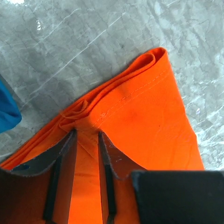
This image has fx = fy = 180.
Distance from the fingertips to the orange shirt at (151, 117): 67 mm.
